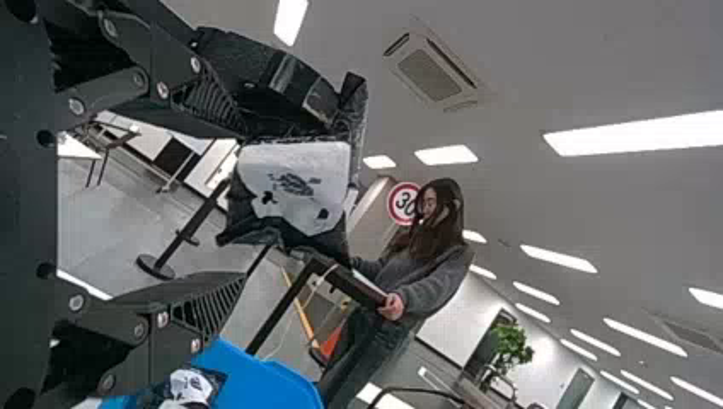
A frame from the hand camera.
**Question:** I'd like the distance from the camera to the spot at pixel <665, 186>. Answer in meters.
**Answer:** 2.694 m.

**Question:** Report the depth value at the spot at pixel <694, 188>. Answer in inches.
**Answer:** 100.1 in.

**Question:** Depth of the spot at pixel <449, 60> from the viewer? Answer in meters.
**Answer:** 2.915 m.

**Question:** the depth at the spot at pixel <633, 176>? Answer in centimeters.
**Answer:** 280.9 cm.

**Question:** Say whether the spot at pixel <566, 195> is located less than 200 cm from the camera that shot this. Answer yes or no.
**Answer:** No.

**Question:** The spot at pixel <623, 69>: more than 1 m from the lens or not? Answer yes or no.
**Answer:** Yes.

